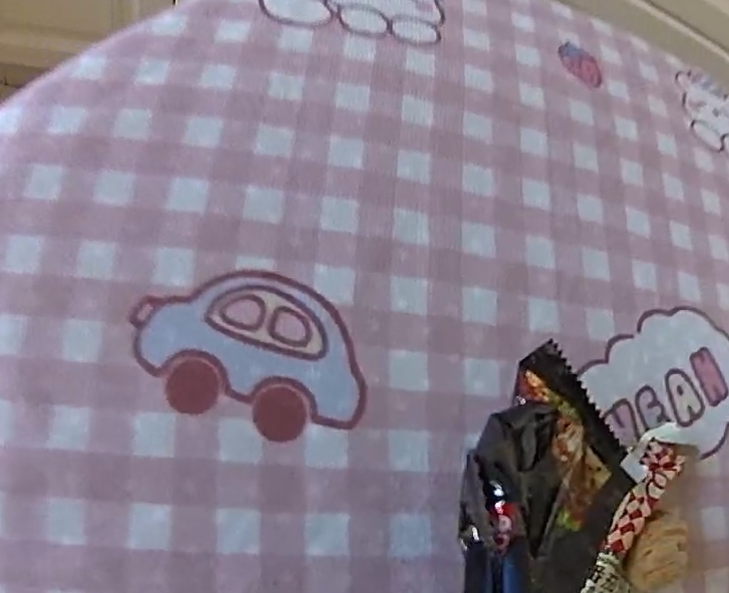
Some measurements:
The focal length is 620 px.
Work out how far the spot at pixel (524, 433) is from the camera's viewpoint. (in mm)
142 mm
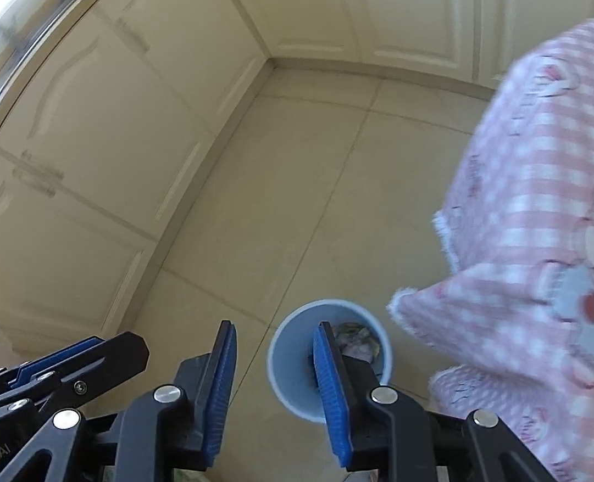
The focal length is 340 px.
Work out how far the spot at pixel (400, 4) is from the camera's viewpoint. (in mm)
756 mm
